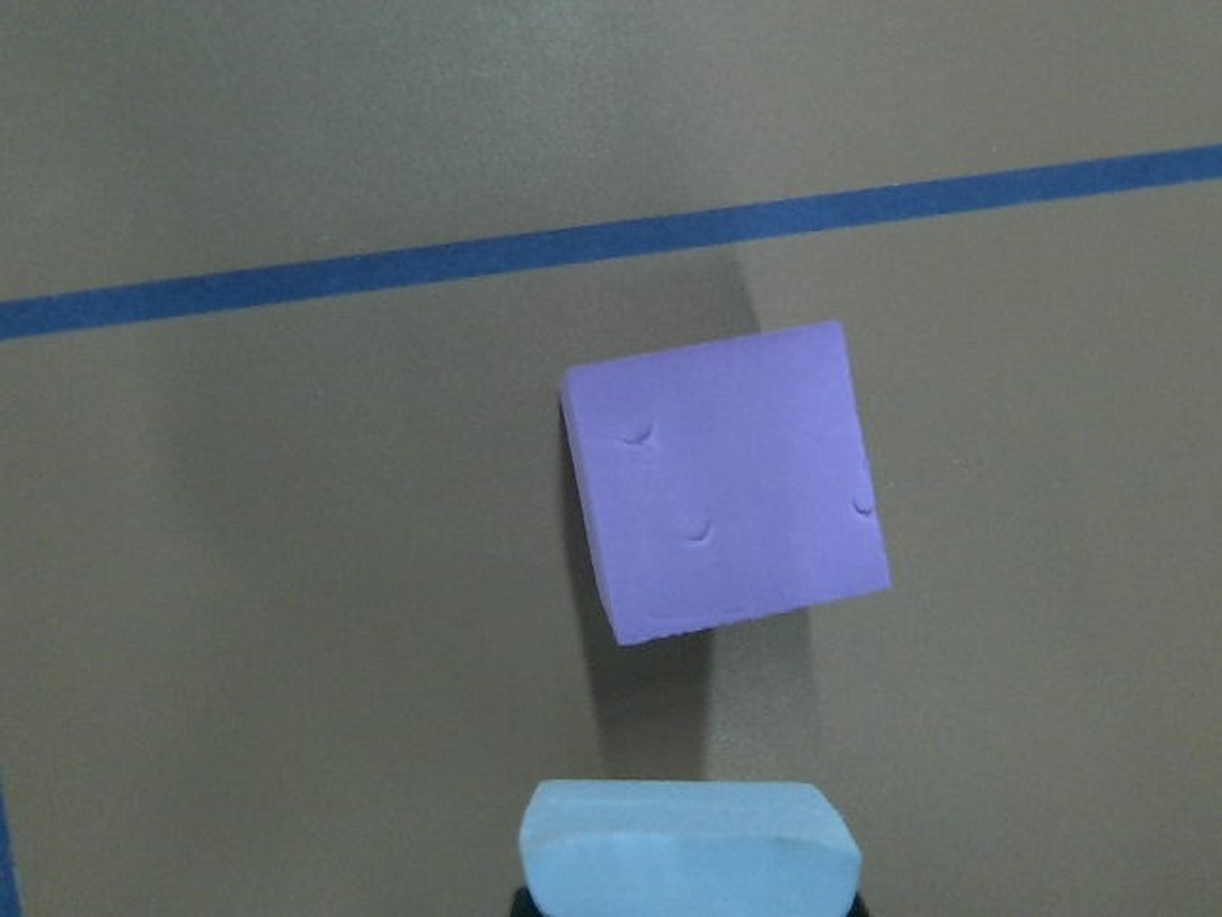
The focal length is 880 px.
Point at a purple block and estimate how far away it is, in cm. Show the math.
Pixel: (722, 467)
Edges: (582, 509), (865, 455)
Span in pixels = sqrt((865 - 582)**2 + (509 - 455)**2) = 288 px
Physical span ~ 6.3 cm
Depth = focal length * physical span / span in pixels = 880 * 6.3 / 288 = 19.2 cm
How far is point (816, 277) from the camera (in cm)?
25.3
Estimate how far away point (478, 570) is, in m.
0.245
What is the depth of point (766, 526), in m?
0.190
